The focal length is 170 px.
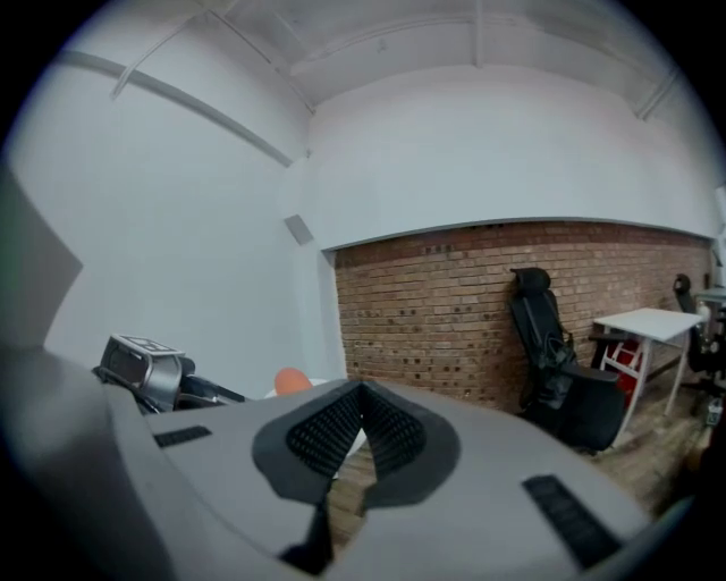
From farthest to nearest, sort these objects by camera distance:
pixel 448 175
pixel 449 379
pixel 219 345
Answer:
1. pixel 449 379
2. pixel 448 175
3. pixel 219 345

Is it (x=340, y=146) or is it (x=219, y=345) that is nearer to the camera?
(x=219, y=345)

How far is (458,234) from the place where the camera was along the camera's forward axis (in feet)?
3.312

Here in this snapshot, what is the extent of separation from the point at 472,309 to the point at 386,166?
3.652ft

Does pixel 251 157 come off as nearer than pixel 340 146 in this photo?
Yes

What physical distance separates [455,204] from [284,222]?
113.3 cm

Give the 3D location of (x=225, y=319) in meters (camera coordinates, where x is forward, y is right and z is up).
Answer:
(0.690, -0.676, -0.131)

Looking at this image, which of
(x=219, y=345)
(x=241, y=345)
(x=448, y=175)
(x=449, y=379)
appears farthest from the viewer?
(x=449, y=379)

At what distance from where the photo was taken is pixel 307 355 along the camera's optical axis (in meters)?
1.204

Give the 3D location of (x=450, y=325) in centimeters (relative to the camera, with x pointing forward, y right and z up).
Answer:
(104.1, 56.8, -21.5)

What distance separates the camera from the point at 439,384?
106.5 cm

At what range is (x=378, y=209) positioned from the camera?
3.413 feet

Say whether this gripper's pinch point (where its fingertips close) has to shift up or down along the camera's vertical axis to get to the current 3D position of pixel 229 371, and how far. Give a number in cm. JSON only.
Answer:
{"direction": "down", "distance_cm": 33.5}

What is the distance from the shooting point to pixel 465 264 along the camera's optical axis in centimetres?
100.1

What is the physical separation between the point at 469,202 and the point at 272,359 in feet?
4.920

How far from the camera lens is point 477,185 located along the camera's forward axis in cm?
82.0

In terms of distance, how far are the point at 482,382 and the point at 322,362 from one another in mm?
1137

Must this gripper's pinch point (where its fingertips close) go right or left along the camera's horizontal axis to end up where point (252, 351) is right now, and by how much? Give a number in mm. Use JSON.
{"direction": "left", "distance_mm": 603}

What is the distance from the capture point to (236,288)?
0.764 metres

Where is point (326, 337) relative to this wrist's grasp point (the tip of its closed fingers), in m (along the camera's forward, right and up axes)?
(1.078, -0.267, -0.271)

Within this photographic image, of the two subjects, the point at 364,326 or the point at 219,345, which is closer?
the point at 219,345

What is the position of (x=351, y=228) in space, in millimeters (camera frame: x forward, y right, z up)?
(1113, -90, 433)

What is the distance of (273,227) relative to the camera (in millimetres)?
1018

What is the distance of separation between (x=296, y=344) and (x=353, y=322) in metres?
0.449

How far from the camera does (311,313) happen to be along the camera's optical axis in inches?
46.81

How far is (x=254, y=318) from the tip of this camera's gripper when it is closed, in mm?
963

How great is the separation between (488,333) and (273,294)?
1.392 metres
